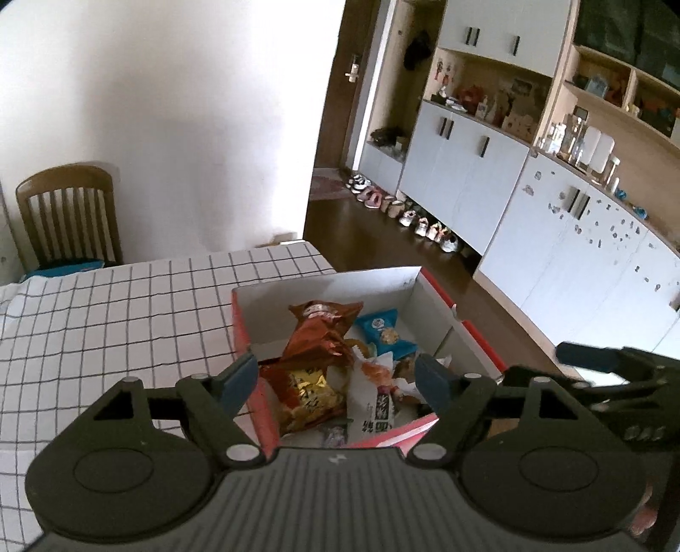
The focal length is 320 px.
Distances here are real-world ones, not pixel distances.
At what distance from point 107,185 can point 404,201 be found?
2.209 metres

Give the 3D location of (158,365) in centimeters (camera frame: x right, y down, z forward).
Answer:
(-23.6, 10.9, 36.5)

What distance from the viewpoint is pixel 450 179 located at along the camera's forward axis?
6.656 ft

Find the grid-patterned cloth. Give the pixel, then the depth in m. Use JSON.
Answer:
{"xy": [106, 314], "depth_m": 0.400}

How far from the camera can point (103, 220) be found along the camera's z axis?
84.0 centimetres

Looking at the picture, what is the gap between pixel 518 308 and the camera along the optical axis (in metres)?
1.732

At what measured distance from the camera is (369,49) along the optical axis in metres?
2.299

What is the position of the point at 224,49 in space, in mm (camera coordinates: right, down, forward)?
(-362, -753, 772)

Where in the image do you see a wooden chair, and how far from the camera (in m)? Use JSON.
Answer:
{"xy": [68, 212], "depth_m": 0.805}

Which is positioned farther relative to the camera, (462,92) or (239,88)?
(462,92)

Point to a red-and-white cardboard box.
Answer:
(322,293)

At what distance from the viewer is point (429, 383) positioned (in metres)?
0.116

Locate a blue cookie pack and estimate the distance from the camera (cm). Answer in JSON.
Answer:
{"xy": [383, 334], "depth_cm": 44.3}

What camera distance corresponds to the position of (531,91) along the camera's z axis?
5.140 ft

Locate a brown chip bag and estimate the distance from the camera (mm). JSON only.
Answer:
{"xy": [315, 336], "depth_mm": 319}

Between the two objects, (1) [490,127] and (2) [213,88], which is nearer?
(2) [213,88]

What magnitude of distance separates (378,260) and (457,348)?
1.642 metres

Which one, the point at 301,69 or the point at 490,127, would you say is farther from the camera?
the point at 490,127

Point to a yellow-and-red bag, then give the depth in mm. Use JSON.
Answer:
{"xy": [306, 393], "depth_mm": 323}

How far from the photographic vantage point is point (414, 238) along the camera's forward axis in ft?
7.625

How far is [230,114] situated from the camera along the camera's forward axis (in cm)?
94.2

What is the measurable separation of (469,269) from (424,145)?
0.978 m

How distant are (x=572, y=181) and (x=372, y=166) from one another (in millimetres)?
1853
